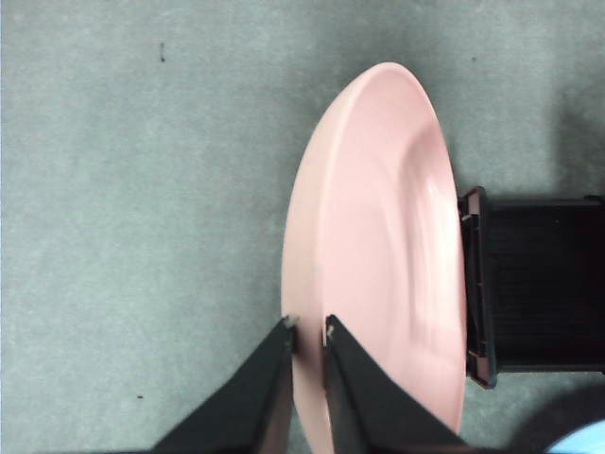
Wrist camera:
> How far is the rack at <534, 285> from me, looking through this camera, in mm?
around 295 mm
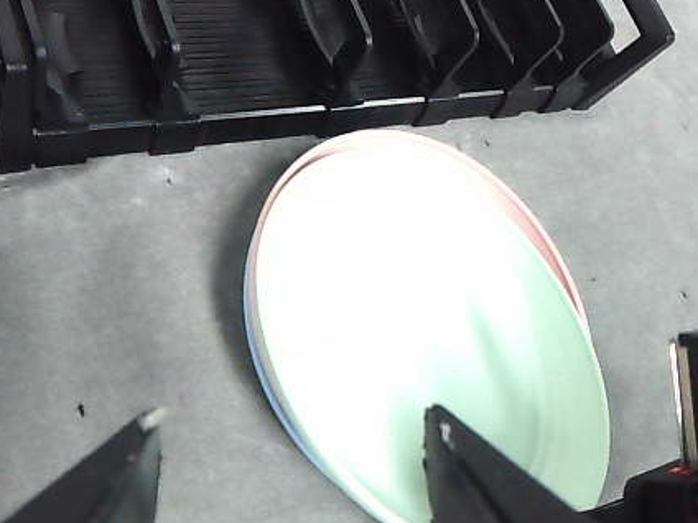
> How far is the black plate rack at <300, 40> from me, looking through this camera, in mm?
around 429 mm
